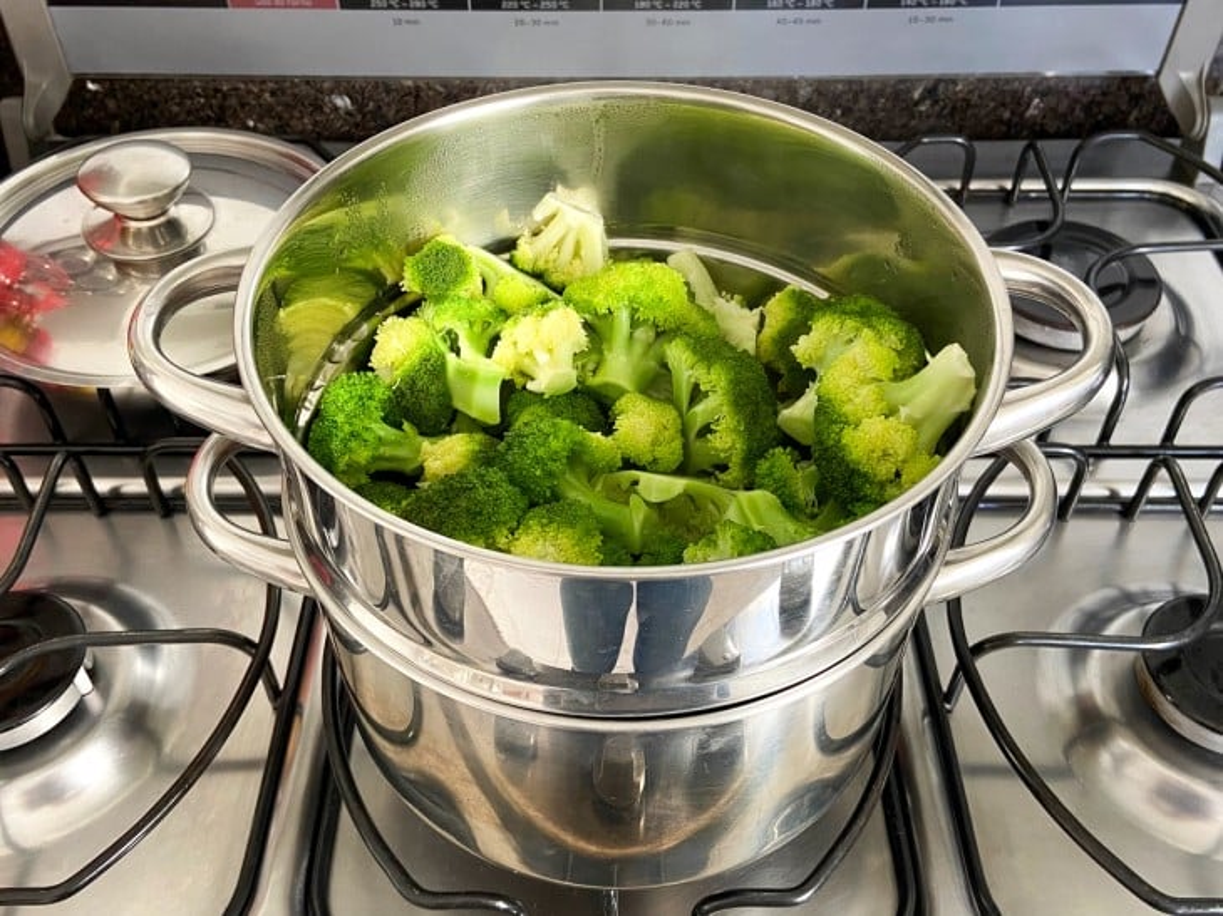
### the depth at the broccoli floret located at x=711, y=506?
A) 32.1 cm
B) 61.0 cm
B)

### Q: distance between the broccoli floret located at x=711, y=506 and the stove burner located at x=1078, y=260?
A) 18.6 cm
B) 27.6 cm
B)

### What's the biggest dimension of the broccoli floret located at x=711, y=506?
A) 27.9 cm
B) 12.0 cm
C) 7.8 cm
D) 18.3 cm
C)

